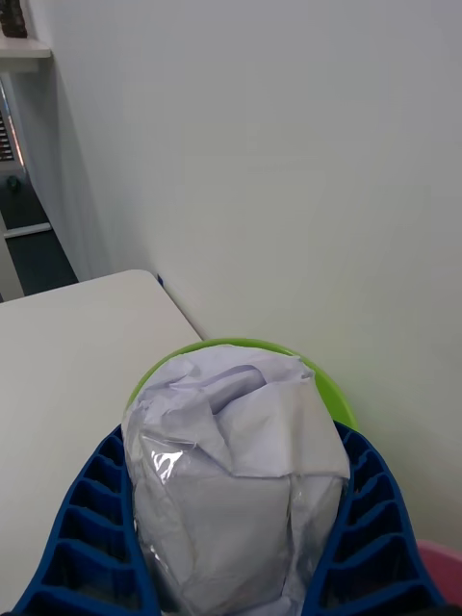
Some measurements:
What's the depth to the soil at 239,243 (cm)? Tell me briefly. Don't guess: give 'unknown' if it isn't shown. unknown
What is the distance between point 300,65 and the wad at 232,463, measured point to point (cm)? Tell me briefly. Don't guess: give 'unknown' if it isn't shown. About 32.3 centimeters, straight-line.
